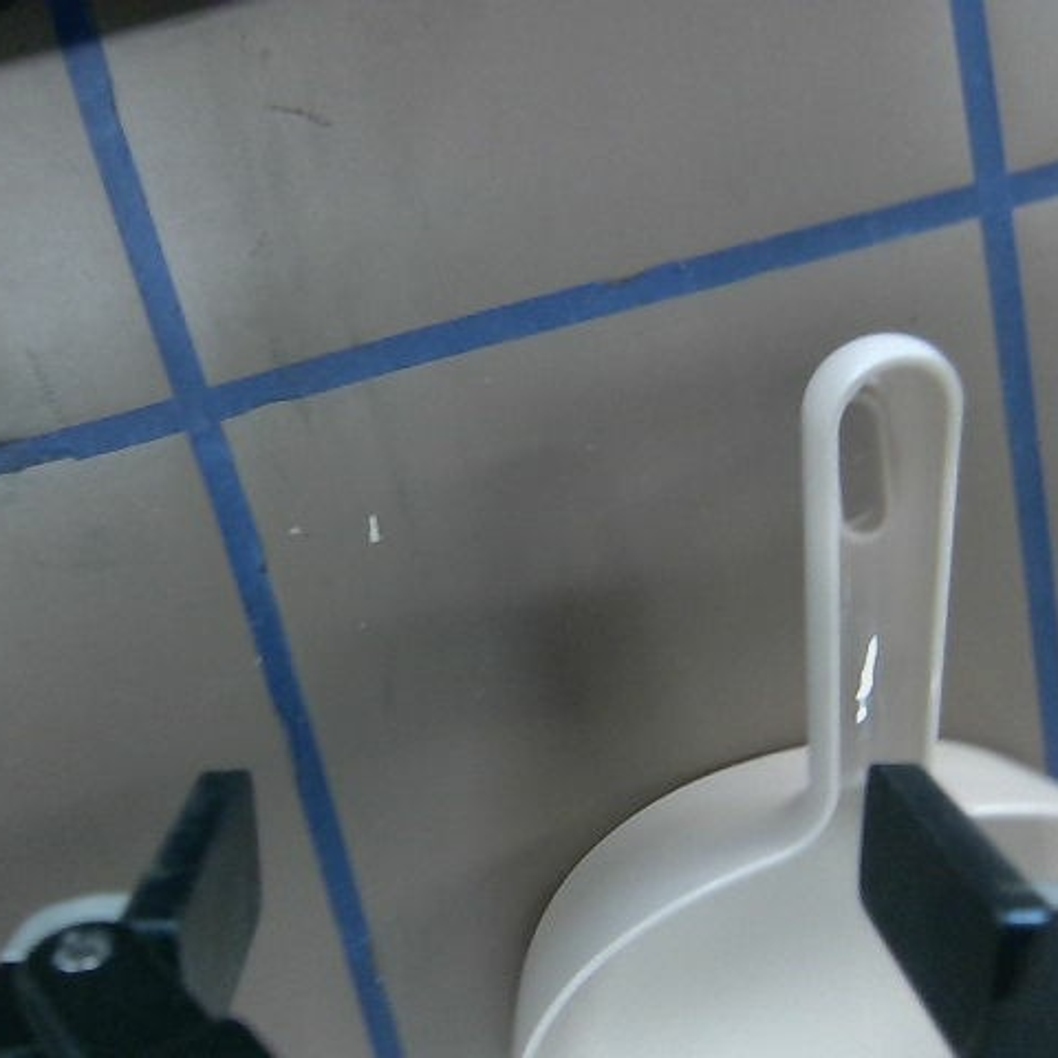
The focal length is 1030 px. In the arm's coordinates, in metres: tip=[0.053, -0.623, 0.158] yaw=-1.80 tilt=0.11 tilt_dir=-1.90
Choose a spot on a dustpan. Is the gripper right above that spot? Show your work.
Dustpan: pixel (710, 935)
Spot straight below the gripper: (478, 545)
Gap right in the picture ~ 0.075 m
Gap up in the picture ~ -0.135 m
Picture right, in the arm's axes = (cos(yaw), sin(yaw)) = (cos(-1.80), sin(-1.80)) = (-0.227, -0.974)
Picture up, in the arm's axes = (-sin(yaw), cos(yaw)) = (0.974, -0.227)
Move = gap right * picture right + gap up * picture up = 0.075 * (-0.227, -0.974) + (-0.135) * (0.974, -0.227) = (-0.149, -0.042) m
Target = tip + move = (0.053, -0.623) + (-0.149, -0.042) = (-0.096, -0.665) m
Distance to move = sqrt((-0.149)**2 + (-0.042)**2) = 0.155 m
Lined up (within 0.02 m)? 0.155 >= 0.02, so no
